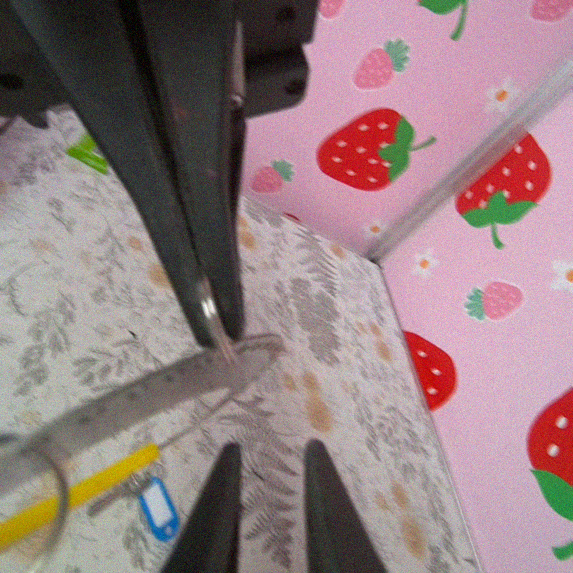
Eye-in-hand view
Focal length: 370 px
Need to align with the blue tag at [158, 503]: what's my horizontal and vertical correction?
left 9.6 cm, down 23.6 cm
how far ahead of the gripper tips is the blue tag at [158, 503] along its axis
13.4 cm
